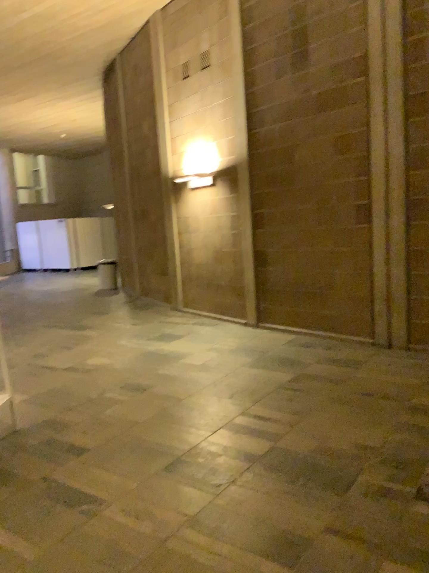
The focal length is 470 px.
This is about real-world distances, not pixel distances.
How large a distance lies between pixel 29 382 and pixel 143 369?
44.3 inches

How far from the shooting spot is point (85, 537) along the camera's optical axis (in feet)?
7.54

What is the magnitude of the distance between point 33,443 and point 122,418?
666mm

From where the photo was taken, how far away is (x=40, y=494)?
2.69 meters

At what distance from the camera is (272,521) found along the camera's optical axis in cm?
233

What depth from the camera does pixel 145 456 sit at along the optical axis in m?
3.06

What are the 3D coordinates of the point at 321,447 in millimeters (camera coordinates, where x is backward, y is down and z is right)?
(-3041, 1072, 694)

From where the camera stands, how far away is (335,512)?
2.37 meters

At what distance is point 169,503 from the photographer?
253 centimetres

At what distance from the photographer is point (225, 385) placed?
4.32m

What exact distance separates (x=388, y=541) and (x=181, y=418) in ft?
5.98

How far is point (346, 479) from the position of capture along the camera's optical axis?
2658mm

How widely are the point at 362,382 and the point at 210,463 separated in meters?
1.80

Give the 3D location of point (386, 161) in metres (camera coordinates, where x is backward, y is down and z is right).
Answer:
(-4.87, -1.22, 1.78)

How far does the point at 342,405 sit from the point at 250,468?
3.80 feet

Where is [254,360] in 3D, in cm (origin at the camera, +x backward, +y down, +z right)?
(-496, 84, 43)

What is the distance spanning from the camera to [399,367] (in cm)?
446
